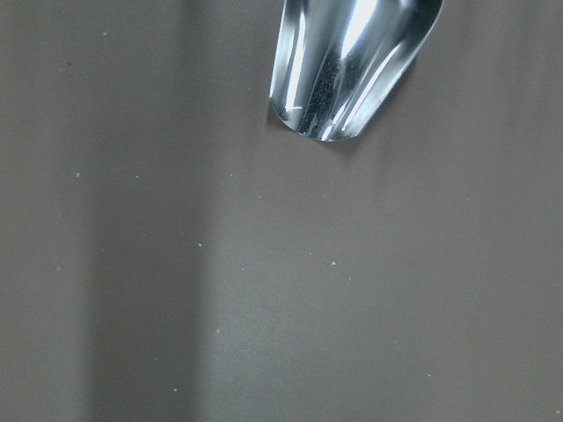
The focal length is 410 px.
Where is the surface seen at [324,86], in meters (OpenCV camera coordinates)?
(0.028, -0.084, 0.279)

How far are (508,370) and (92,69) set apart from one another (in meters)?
0.40

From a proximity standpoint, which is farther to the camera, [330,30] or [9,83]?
[9,83]

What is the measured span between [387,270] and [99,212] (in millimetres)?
223

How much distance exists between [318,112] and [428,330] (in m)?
0.19

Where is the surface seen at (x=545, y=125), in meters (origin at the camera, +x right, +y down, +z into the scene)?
(0.198, -0.064, 0.305)

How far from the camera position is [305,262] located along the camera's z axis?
0.31 meters

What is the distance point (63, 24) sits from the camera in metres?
0.29

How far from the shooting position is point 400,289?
31.7cm

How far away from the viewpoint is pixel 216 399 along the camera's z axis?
32.4cm

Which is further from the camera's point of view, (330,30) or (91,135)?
(91,135)

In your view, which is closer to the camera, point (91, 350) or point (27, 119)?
point (27, 119)

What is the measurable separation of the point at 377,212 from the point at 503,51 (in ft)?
0.49

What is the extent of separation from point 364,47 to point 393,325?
208mm

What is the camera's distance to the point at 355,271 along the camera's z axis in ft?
1.03

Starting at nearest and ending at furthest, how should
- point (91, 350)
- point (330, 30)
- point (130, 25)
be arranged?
point (330, 30) → point (130, 25) → point (91, 350)

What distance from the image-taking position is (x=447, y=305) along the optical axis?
319 millimetres

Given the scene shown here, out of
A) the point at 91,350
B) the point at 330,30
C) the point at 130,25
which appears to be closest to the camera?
the point at 330,30

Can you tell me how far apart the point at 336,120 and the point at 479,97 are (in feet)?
0.37

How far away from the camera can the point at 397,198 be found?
0.31m

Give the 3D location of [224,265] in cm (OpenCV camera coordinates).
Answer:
(-4.4, 4.3, 31.1)

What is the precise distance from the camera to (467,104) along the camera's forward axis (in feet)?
0.99

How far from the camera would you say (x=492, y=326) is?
0.32 metres
